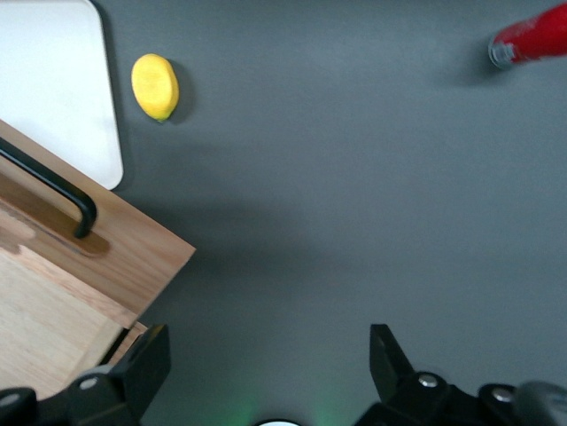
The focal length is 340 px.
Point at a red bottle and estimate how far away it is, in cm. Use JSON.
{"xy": [532, 39], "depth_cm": 37.5}
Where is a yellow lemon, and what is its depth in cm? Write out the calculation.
Location: (155, 87)
Endpoints: (135, 95), (176, 79)
Span in the image = √((176 - 135)² + (95 - 79)²) = 44 px
Physical span ≈ 5.9 cm
Distance = focal length · physical span / span in the image = 340 · 5.9 / 44 = 45.6 cm
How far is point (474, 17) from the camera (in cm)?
44.9
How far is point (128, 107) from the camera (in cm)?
49.6
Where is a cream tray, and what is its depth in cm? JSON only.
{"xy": [54, 80], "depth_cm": 48.5}
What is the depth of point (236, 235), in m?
0.548
